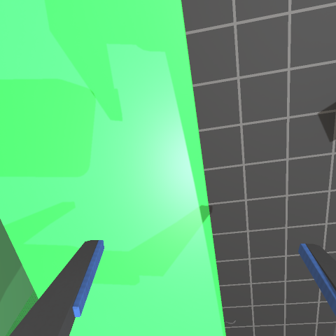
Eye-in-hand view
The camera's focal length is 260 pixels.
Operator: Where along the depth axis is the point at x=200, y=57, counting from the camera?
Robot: The distance from the camera to the point at x=200, y=57 is 12.5 cm.
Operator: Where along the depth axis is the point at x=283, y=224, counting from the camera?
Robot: The distance from the camera to the point at x=283, y=224 is 16.2 cm.
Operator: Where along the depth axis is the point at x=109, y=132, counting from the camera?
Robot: The distance from the camera to the point at x=109, y=132 is 14.5 cm.
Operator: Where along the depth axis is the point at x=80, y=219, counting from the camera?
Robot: The distance from the camera to the point at x=80, y=219 is 17.3 cm.
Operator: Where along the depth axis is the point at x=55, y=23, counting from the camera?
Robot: The distance from the camera to the point at x=55, y=23 is 12.3 cm.
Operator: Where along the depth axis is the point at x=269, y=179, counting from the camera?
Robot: The distance from the camera to the point at x=269, y=179 is 15.0 cm.
